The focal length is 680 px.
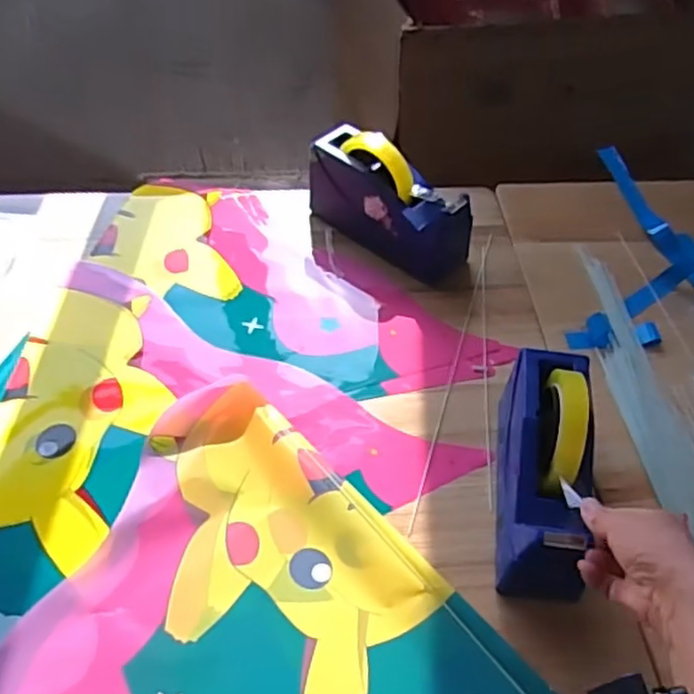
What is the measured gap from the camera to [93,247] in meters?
0.831

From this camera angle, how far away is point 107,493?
2.048 feet

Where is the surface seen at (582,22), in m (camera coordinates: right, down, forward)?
(0.364, -0.499, 1.059)

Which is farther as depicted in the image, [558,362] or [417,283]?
[417,283]

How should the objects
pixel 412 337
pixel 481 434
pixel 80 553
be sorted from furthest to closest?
pixel 412 337 → pixel 481 434 → pixel 80 553

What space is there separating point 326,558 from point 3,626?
0.255m

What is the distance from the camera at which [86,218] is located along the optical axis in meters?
0.870

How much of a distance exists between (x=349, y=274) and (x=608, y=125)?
804mm

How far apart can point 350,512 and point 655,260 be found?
51.0cm

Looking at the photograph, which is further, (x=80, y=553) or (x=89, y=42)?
(x=89, y=42)

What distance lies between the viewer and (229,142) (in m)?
1.718

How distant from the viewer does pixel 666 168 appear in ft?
4.540

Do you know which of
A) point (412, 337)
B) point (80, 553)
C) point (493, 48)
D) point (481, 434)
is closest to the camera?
point (80, 553)

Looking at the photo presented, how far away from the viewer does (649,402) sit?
27.06 inches

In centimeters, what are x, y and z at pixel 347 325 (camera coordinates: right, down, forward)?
(0.2, -2.3, 76.3)

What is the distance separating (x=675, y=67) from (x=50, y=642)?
136.8cm

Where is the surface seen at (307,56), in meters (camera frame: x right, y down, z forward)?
(-0.086, -0.669, 1.639)

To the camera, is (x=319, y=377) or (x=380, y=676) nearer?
(x=380, y=676)

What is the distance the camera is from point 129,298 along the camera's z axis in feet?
2.536

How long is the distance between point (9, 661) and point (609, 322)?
656 mm

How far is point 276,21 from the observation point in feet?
5.277

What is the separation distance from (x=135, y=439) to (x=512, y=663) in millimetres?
395

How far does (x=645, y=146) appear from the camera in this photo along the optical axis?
136.7 centimetres
